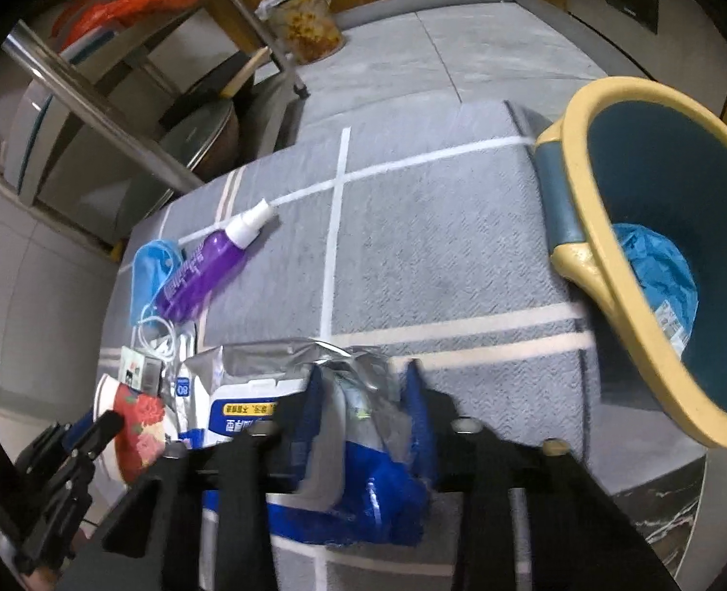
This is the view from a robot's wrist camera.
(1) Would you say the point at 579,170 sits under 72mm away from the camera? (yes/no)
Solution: No.
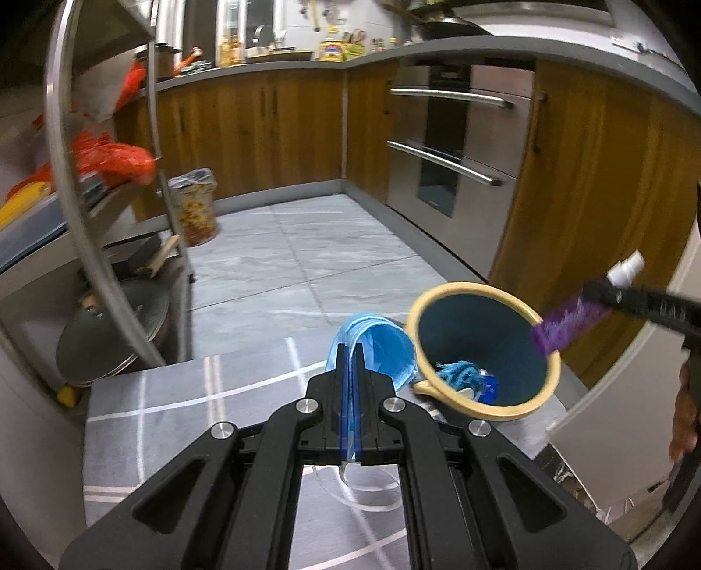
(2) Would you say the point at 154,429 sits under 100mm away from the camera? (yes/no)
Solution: No.
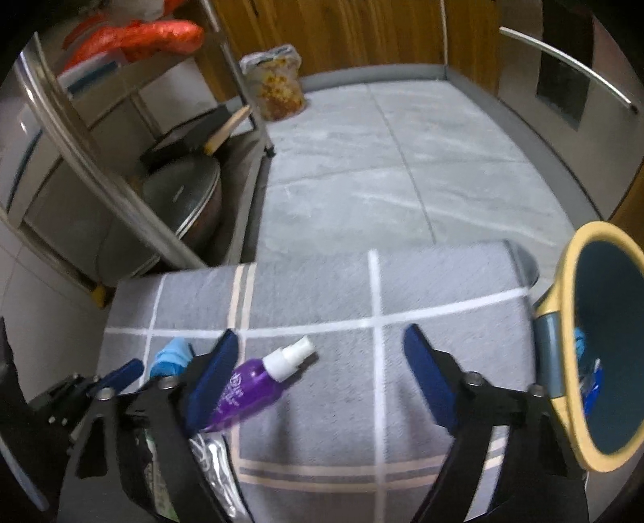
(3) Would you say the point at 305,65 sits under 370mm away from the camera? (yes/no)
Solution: No.
